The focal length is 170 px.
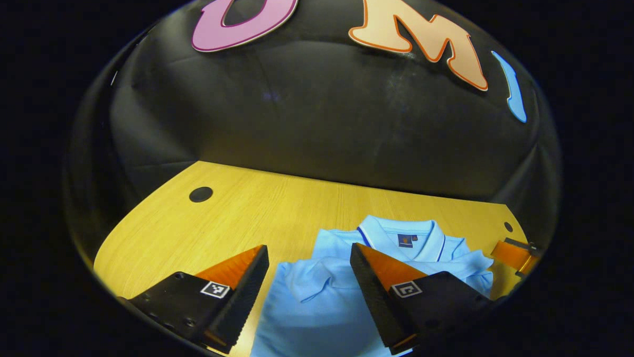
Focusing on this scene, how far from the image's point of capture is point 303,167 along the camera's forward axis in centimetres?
35.7

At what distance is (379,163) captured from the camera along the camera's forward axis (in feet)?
1.07

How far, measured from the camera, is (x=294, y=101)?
10.88 inches

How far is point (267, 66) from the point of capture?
236 millimetres

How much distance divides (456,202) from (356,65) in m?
0.41

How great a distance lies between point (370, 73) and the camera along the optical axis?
22.9 cm

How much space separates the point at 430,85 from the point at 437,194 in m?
0.28

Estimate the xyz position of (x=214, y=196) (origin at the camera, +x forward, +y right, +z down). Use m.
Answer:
(0.278, -0.194, 0.038)

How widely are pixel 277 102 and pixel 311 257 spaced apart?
296 mm

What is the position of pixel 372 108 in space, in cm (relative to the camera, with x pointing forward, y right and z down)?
(26.6, 10.0, -14.2)

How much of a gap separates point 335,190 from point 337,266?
0.610 ft

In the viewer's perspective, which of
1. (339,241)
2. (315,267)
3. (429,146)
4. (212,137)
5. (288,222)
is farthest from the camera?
(212,137)

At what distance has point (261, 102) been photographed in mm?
282

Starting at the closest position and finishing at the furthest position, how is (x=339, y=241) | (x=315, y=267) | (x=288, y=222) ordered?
(x=315, y=267) < (x=339, y=241) < (x=288, y=222)

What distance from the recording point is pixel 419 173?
1.058 ft

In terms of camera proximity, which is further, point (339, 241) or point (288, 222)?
point (288, 222)

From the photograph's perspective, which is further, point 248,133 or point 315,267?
point 248,133

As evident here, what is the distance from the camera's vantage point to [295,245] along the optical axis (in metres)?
0.21

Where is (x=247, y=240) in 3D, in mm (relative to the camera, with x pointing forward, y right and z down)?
(205, -96, 98)

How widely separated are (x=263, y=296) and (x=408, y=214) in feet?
0.92

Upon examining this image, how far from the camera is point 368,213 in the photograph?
281 millimetres

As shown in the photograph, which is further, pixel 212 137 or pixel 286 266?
pixel 212 137

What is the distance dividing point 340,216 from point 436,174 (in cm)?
25.0
